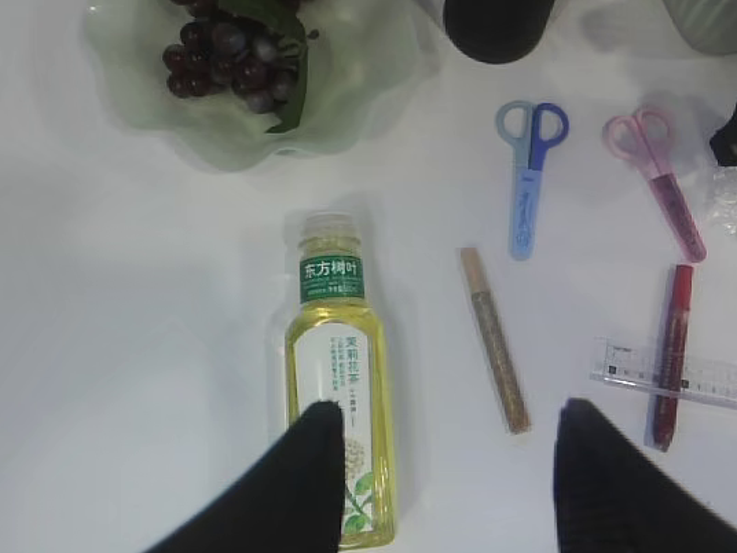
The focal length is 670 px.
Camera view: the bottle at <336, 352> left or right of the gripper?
The answer is left.

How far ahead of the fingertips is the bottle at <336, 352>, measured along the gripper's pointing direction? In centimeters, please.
Roughly 25.1 centimeters.

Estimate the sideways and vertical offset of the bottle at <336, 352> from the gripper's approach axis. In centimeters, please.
It's 6.4 centimeters to the left and 11.6 centimeters down in the gripper's frame.

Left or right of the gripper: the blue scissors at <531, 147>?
Confirmed: right.

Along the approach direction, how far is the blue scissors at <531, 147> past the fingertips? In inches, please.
15.5 inches along the approach axis.

